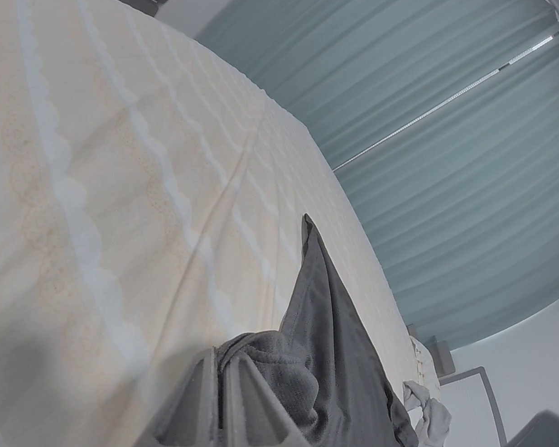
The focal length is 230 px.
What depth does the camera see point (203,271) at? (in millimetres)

144 millimetres from the camera.

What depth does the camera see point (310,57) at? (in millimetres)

1491 millimetres from the camera.

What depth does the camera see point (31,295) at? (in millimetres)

55 millimetres from the camera.

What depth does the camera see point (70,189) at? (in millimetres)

87 millimetres from the camera.

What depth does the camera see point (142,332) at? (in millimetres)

92 millimetres from the camera.

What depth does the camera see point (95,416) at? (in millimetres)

55 millimetres from the camera.

